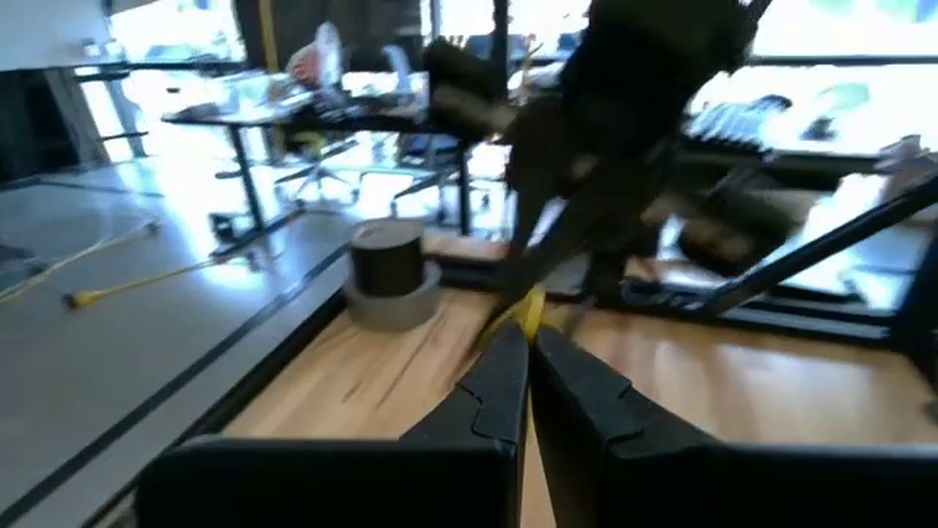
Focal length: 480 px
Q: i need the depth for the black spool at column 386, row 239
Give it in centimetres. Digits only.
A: 64.5
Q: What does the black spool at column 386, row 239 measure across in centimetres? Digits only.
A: 9.5
